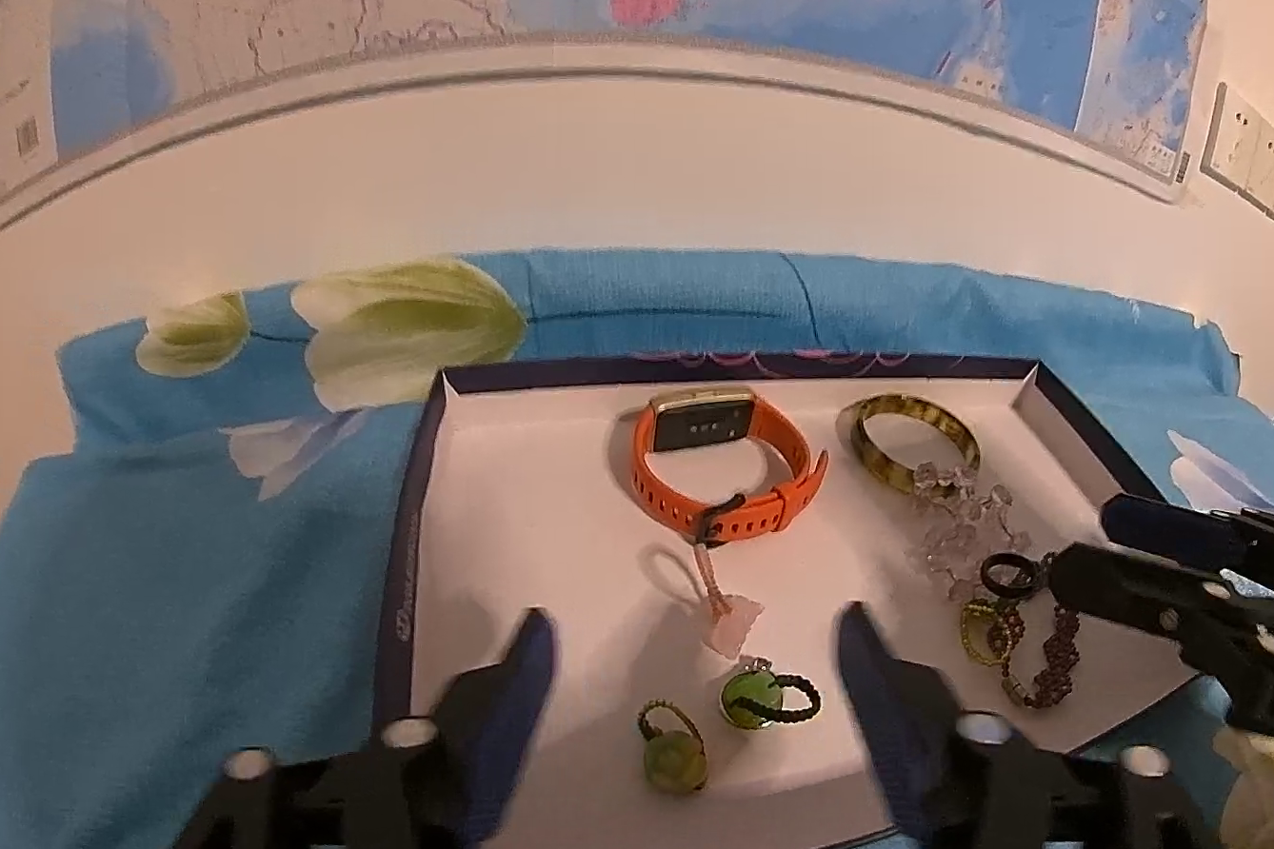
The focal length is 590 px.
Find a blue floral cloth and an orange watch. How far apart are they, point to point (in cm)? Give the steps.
Blue floral cloth: pixel (220, 616), depth ~ 14.8 cm
Orange watch: pixel (706, 414), depth ~ 22.4 cm
Difference across the image ~ 18.2 cm
Depth difference = 22.4 - 14.8 = 7.6 cm
Total distance = sqrt(difference across the image**2 + depth difference**2) = sqrt(18.2**2 + 7.6**2) = 19.7 cm
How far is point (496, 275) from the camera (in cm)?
26.4
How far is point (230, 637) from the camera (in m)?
0.14
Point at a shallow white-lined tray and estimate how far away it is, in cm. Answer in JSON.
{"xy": [532, 517], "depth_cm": 19.8}
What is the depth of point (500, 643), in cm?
16.0
